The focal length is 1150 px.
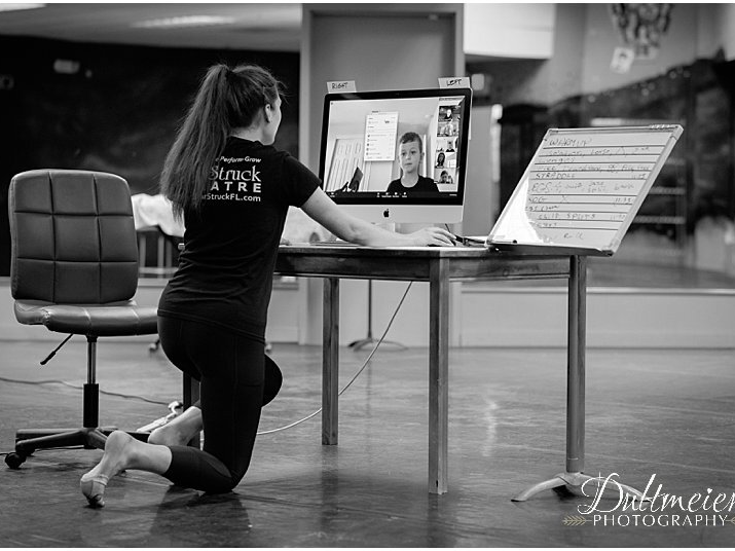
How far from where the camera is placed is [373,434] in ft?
15.3

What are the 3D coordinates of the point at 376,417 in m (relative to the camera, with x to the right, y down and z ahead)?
(0.04, 0.63, 5.09)

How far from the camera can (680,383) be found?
6342 mm

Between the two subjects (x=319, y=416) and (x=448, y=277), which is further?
(x=319, y=416)

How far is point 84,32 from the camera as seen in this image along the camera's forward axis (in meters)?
8.65

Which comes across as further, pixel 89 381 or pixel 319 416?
pixel 319 416

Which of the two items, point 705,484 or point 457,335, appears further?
point 457,335

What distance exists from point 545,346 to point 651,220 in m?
1.34

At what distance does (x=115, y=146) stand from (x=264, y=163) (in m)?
5.57

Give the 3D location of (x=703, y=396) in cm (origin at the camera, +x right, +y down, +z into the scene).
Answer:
(172, 62, 585)

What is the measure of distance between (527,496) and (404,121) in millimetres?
1426

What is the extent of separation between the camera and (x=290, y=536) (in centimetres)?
307

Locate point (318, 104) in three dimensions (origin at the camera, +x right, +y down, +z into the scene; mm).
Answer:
(-348, -1208, 8087)

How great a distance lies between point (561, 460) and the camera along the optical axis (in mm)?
4166

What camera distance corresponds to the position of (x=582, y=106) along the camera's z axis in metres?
8.60

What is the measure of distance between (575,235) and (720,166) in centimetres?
559

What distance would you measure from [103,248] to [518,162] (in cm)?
463

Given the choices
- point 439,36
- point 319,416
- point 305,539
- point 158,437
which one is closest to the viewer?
point 305,539

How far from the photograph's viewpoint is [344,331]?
815 cm

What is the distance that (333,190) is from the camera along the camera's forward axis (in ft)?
14.0

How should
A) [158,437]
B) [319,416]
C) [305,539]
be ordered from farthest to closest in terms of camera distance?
1. [319,416]
2. [158,437]
3. [305,539]

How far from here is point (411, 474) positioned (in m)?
3.89

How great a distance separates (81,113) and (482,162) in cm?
306
